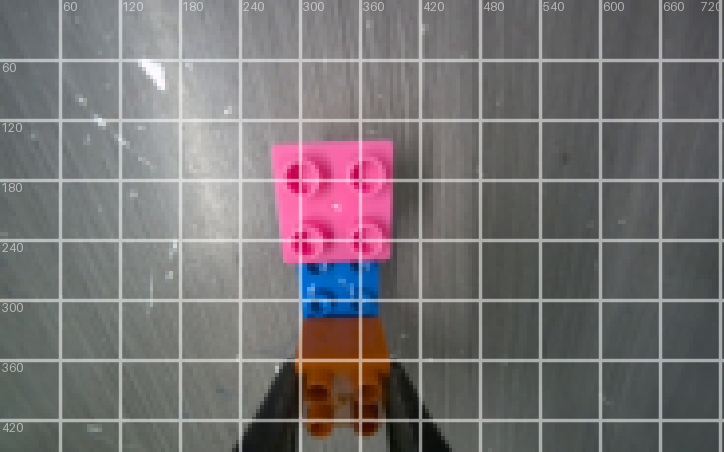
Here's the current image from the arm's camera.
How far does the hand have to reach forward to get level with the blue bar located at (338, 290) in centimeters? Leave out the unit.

1.0

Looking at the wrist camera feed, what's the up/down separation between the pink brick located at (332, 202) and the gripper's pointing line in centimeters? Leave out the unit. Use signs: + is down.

-6.2

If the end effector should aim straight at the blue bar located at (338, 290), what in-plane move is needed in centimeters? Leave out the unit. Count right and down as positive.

[-0.6, -2.7]

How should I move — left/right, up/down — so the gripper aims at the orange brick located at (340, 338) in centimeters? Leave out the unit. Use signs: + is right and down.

[-0.5, -1.7]

